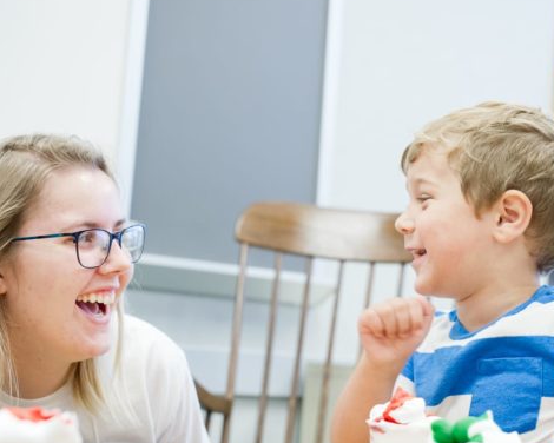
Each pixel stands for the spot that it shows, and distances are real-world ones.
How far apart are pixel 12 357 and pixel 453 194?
0.67 meters

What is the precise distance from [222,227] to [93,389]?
3.42ft

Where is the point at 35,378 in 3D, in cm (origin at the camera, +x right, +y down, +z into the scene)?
(-35, 23, 131)

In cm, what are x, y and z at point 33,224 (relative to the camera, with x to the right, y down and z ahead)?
(-34, 0, 127)

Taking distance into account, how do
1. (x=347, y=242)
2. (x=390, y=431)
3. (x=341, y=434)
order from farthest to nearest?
1. (x=347, y=242)
2. (x=341, y=434)
3. (x=390, y=431)

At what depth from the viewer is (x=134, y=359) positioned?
1.40 meters

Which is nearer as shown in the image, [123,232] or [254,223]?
[123,232]

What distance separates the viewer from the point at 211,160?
7.59ft

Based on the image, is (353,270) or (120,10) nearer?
(120,10)

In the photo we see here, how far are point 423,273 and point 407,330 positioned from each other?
181 millimetres

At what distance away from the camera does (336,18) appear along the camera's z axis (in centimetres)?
251

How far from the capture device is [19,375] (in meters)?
1.31

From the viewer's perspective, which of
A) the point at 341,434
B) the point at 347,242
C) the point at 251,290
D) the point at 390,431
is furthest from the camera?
the point at 251,290

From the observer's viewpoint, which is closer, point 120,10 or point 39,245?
point 39,245

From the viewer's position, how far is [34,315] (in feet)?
4.19

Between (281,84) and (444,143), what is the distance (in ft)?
3.92

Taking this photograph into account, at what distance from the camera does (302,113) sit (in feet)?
8.10

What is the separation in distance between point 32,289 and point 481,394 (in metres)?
0.62

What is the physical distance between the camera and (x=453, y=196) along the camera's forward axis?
1.26 meters

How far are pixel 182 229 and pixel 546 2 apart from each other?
1501 mm

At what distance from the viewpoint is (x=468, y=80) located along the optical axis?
2.79 meters

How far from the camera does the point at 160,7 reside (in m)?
2.22

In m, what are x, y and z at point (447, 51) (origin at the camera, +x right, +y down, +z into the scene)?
(0.52, -0.52, 2.76)
